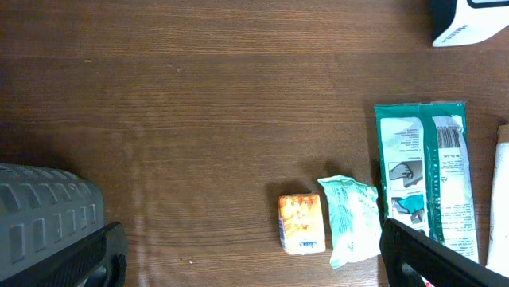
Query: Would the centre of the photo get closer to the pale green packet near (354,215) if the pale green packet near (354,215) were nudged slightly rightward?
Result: no
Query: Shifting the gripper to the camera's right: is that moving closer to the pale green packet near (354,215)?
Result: yes
